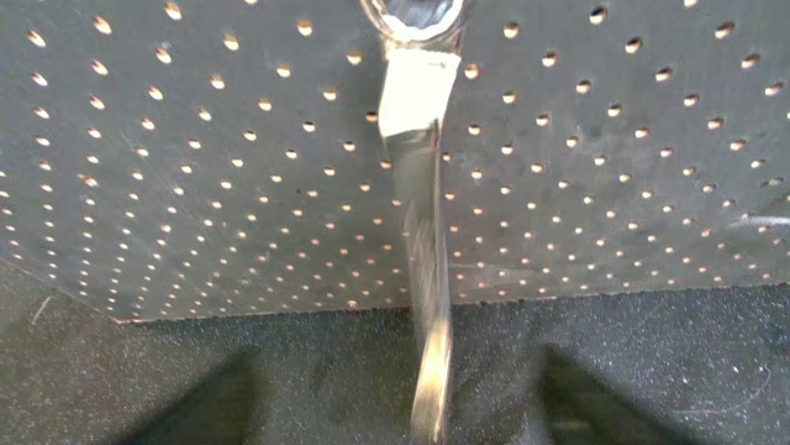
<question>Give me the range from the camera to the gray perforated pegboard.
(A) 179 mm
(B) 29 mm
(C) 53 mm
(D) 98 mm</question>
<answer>(A) 179 mm</answer>
